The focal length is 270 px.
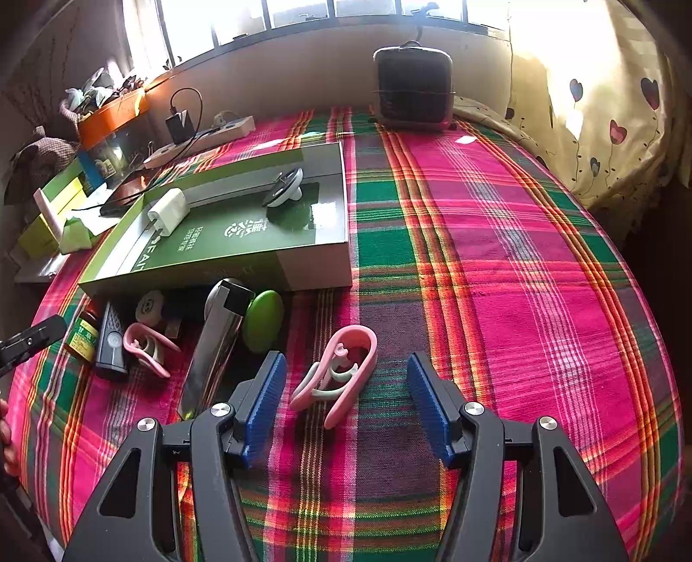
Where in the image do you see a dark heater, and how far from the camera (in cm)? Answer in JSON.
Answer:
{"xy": [412, 86], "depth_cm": 27.8}

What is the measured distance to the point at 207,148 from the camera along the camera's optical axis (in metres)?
0.406

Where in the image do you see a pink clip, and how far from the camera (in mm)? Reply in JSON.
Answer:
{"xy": [346, 367], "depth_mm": 125}

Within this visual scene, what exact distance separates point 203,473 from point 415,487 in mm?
87

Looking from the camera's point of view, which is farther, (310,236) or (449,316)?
(310,236)

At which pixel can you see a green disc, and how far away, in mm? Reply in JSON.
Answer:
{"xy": [264, 322], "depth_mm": 127}

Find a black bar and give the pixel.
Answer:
(111, 341)

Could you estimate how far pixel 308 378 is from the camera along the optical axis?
0.382 feet

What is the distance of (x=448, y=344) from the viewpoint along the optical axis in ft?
0.426

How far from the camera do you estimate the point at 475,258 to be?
0.539ft

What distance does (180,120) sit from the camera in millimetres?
375

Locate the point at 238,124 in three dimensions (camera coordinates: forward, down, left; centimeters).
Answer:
(39.8, -30.8, 19.7)

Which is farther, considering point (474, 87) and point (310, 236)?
point (474, 87)

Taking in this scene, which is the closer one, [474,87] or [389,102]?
[389,102]

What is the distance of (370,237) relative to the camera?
0.187 metres

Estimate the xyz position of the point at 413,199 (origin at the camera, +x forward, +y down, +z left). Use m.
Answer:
(0.214, -0.077, -0.059)

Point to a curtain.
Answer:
(605, 108)

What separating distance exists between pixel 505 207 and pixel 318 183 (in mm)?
176

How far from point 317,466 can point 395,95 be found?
411mm

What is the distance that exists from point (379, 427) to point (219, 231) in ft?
0.654

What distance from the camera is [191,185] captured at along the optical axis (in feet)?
0.791

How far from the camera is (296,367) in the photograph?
5.20 inches
